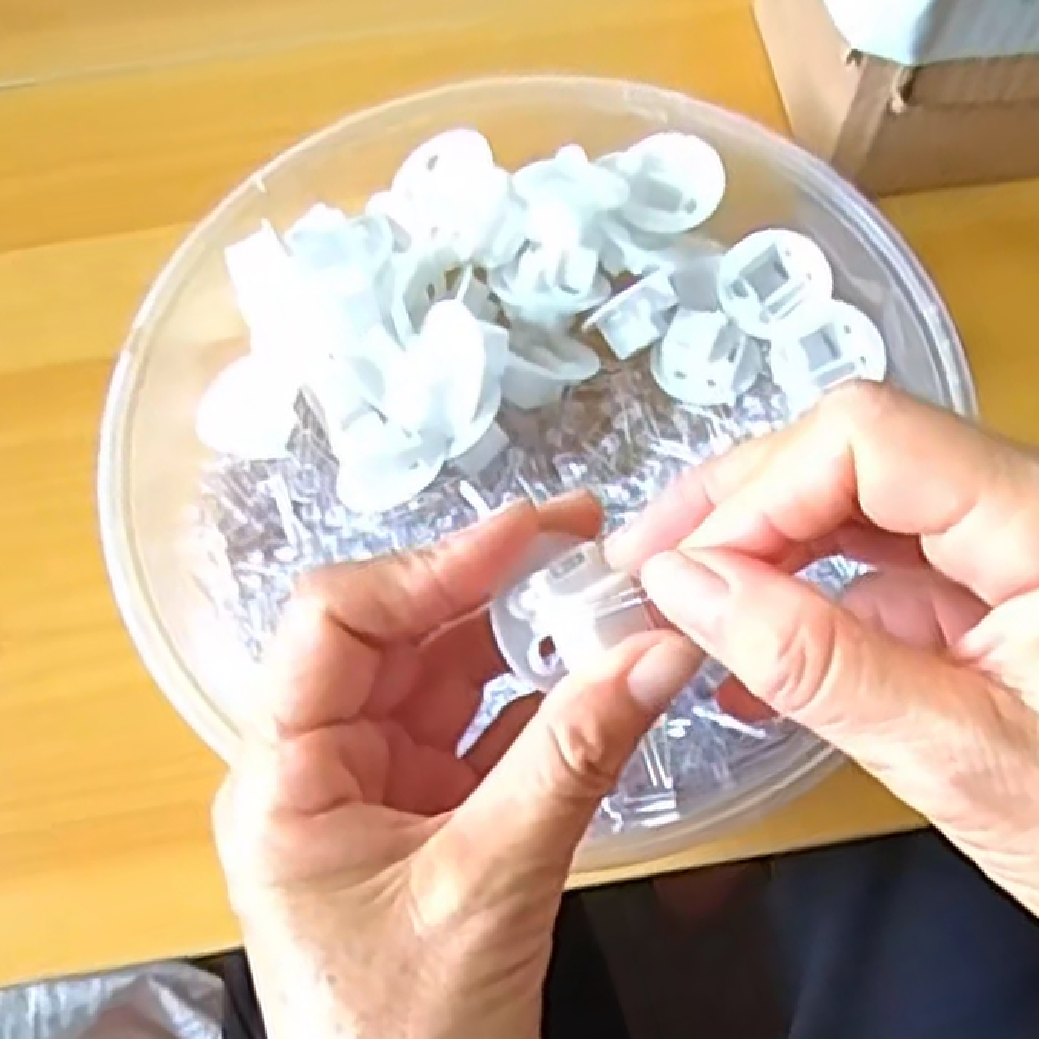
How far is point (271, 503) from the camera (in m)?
0.306
